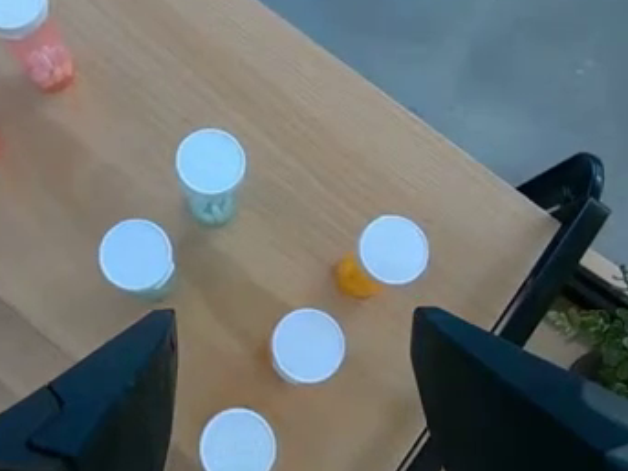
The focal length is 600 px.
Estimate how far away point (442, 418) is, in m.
0.093
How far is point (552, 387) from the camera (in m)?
0.073
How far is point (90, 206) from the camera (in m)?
0.280
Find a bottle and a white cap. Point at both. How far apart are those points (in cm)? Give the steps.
Bottle: at (10, 0), depth ~ 23.4 cm
White cap: at (238, 442), depth ~ 20.3 cm
Gap across the image ~ 18.7 cm
Depth gap = 23.4 - 20.3 = 3.1 cm
Distance = sqrt(gap across the image**2 + depth gap**2) = sqrt(18.7**2 + 3.1**2) = 19.0 cm
